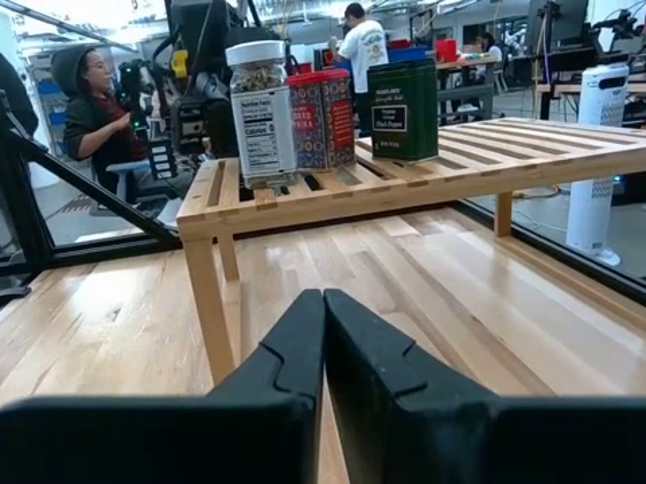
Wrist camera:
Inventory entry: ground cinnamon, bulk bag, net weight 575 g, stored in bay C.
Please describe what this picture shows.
A black gripper points toward a slatted wooden rack holding several food containers on a wooden tabletop, with people and equipment in a workshop-like room behind it.
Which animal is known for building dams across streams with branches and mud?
The beaver is known for building dams across streams.
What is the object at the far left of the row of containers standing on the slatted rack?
A clear seasoning jar with a white lid
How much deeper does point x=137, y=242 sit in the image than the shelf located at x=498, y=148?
About 33.0 cm.
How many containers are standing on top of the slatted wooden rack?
There are three containers on the rack.
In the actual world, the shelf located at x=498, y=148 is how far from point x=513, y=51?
About 437.1 cm.
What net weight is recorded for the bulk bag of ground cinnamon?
The recorded net weight is 575 g.
